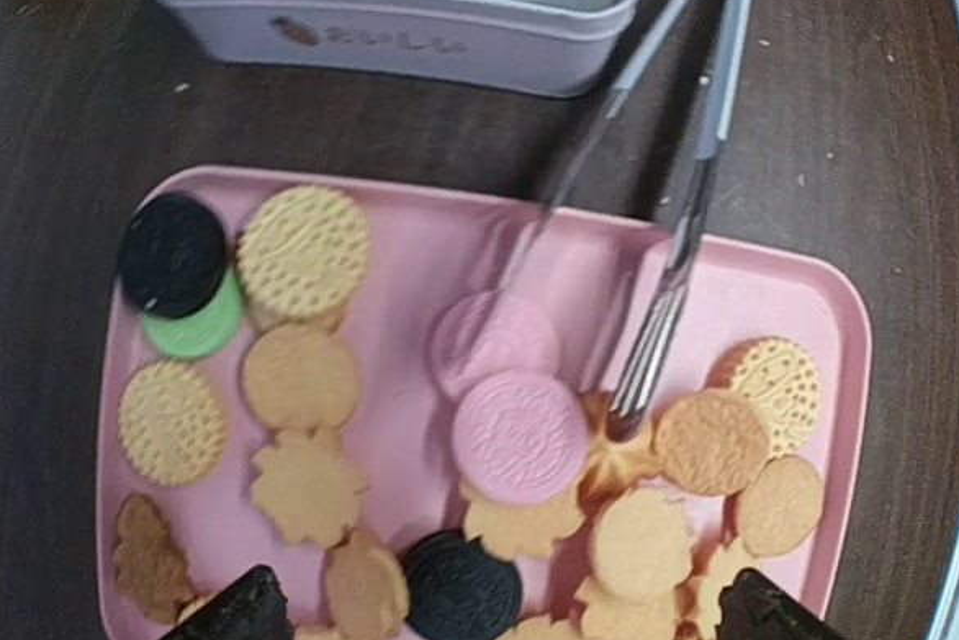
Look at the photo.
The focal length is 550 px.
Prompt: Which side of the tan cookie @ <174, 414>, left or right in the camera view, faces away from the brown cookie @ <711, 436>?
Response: Left.

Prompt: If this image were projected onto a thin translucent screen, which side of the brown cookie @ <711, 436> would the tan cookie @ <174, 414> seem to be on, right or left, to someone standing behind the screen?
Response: Right.

